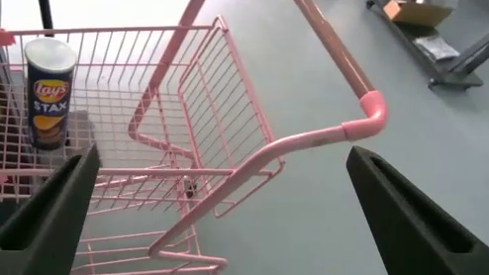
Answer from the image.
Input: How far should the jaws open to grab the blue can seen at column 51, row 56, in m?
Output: Maybe 0.062 meters.
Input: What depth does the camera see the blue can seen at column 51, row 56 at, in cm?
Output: 46.4 centimeters or so.
